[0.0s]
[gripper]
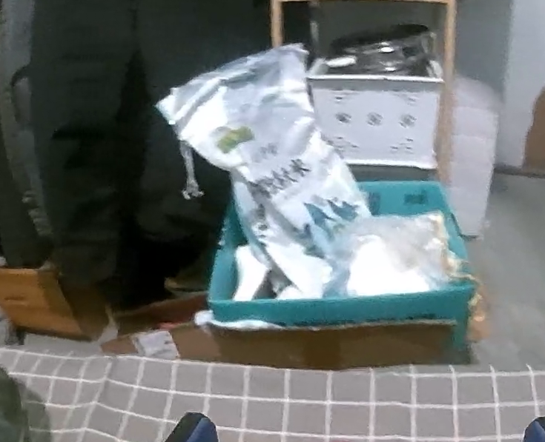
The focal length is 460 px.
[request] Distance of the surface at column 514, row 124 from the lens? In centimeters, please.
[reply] 145.8 cm
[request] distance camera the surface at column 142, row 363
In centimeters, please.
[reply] 46.5 cm
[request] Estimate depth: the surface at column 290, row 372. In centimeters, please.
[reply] 42.2 cm
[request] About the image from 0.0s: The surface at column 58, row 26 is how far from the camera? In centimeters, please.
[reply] 57.2 cm
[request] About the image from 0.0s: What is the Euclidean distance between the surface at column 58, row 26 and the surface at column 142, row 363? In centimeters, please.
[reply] 48.3 cm
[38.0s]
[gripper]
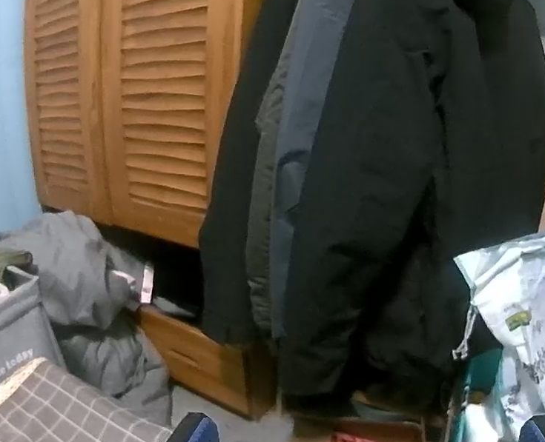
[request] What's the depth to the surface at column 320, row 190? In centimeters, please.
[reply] 59.8 cm
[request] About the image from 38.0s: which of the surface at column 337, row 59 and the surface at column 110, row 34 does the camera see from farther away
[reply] the surface at column 110, row 34
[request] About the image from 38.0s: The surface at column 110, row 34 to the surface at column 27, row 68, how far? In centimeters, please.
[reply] 39.9 cm
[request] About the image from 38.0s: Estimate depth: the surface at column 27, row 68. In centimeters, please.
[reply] 109.2 cm
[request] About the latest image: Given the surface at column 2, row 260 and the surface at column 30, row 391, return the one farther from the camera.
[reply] the surface at column 2, row 260
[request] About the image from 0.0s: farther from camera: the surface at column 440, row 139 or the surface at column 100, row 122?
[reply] the surface at column 440, row 139
